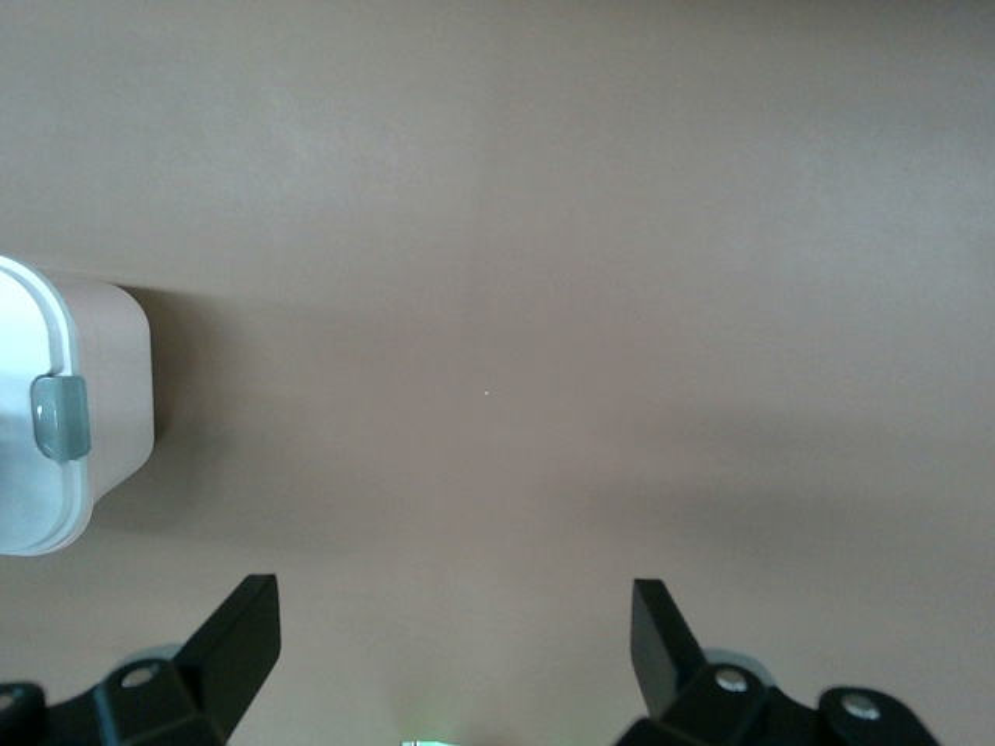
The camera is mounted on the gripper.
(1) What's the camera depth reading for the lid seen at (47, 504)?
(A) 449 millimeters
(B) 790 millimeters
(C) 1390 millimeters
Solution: A
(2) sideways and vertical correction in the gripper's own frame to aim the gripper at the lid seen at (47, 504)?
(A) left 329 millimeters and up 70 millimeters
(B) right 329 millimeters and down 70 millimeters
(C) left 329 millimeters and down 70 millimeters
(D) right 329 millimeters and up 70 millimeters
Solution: C
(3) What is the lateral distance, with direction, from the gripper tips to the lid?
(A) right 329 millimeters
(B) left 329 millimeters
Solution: B
